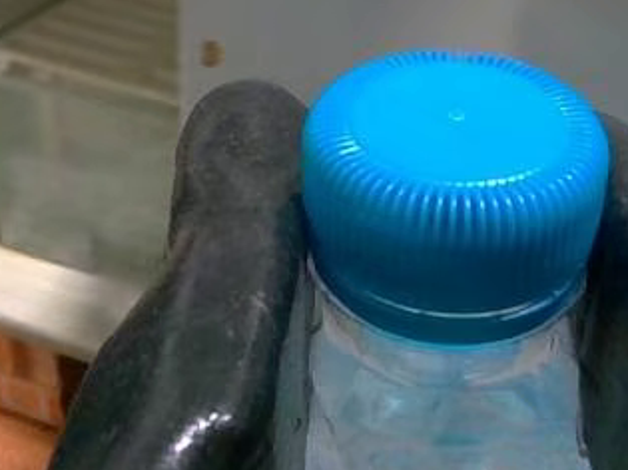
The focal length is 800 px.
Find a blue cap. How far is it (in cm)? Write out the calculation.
Position in the image: (457, 166)
Edge pixels: (304, 198), (603, 198)
Size in the image = 603 - 304 = 299 px
Real size ≈ 2.7 cm
Distance = focal length · real size / size in the image = 800 · 2.7 / 299 = 7.2 cm
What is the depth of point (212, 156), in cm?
7.7
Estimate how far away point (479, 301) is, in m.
0.069
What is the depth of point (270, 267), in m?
0.063
